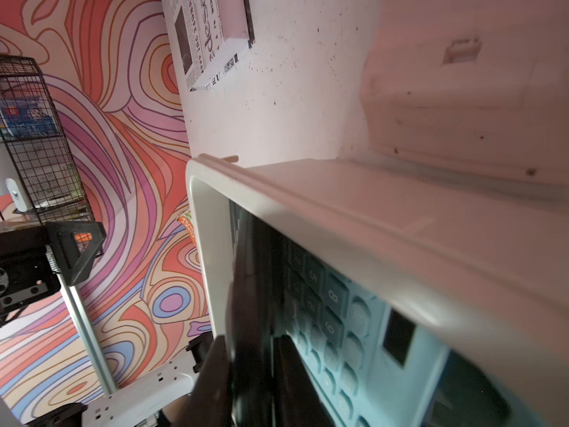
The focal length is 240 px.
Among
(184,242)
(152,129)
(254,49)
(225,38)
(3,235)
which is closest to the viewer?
(3,235)

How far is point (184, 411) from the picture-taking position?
0.058 m

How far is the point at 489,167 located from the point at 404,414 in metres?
0.132

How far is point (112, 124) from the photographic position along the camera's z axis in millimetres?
556

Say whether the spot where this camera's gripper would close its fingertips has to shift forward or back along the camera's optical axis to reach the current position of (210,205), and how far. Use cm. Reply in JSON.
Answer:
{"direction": "forward", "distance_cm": 9.7}

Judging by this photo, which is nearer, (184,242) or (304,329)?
(304,329)

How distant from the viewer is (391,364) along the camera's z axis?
0.106 m

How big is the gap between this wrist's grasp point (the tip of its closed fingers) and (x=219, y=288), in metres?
0.139

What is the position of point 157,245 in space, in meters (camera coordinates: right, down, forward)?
(-0.387, 0.091, 0.679)

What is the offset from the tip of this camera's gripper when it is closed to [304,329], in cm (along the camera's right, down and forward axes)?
(2.4, 2.4, 7.3)

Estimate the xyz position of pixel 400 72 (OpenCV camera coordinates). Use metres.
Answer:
(0.069, -0.080, 0.154)

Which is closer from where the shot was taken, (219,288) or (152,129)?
(219,288)

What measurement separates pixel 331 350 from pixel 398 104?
149mm

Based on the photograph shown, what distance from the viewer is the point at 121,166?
586 millimetres

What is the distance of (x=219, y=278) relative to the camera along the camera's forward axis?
0.718 feet

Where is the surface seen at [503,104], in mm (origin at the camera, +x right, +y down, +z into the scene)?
(102, -48, 126)

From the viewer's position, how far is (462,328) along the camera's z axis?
4.9cm

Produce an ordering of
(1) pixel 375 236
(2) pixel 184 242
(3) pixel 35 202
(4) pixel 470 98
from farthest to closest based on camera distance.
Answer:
(2) pixel 184 242 → (3) pixel 35 202 → (4) pixel 470 98 → (1) pixel 375 236

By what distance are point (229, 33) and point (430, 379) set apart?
0.348 m

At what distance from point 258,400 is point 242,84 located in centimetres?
37.0

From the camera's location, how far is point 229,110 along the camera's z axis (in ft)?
1.316

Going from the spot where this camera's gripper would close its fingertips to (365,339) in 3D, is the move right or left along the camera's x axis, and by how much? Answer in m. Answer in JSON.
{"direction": "right", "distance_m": 0.048}

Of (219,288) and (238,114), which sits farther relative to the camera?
(238,114)

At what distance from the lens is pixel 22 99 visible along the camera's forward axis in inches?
14.58

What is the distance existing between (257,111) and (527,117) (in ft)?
0.928

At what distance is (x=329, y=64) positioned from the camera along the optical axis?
229 mm

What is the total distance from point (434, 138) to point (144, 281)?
0.769 metres
